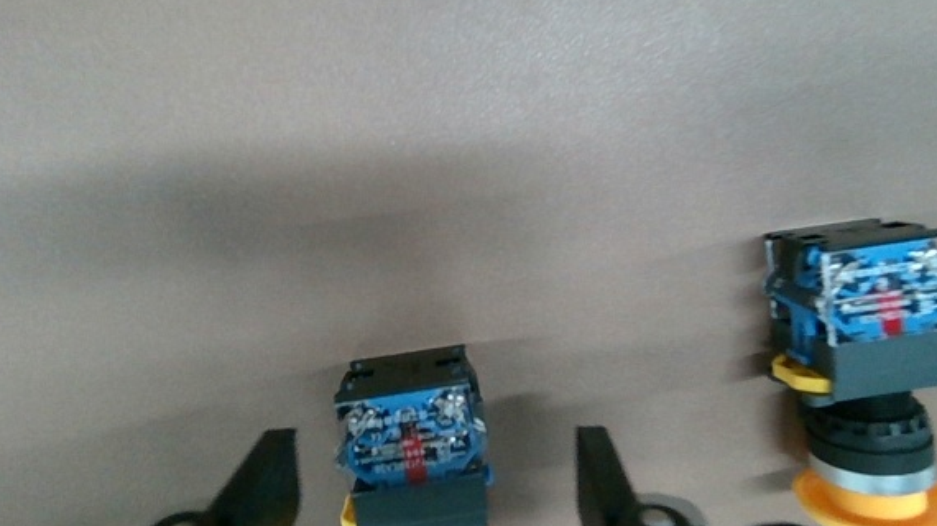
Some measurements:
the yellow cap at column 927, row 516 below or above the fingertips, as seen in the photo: below
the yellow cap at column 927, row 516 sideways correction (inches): right: 4.8
